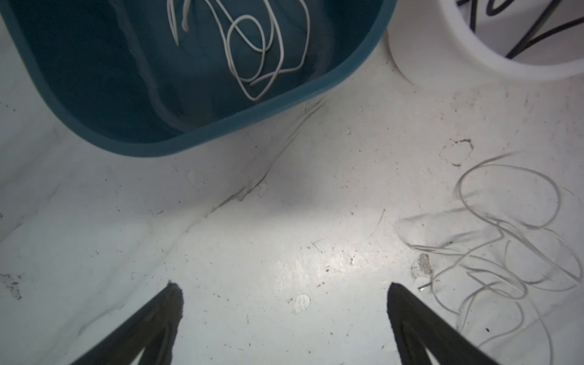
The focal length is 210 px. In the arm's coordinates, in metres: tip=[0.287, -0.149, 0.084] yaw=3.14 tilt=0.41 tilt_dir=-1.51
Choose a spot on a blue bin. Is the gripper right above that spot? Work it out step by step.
Blue bin: pixel (147, 96)
Going straight down, the gripper lands at: (287, 243)
Gap right in the image ≈ -0.097 m
Gap up in the image ≈ 0.102 m
Image right, in the arm's axes = (cos(yaw), sin(yaw)) = (cos(3.14), sin(3.14)) = (-1.000, 0.002)
Image up, in the arm's axes = (-sin(yaw), cos(yaw)) = (-0.002, -1.000)
Move = gap right · image right + gap up · image up = -0.097 · (-1.000, 0.002) + 0.102 · (-0.002, -1.000) = (0.097, -0.102) m
Goal = tip + move = (0.287, -0.149) + (0.097, -0.102) = (0.384, -0.251) m
Length of the move = √(0.097² + (-0.102)²) = 0.141 m
Lined up (within 0.02 m)? 0.141 ≥ 0.02, so no
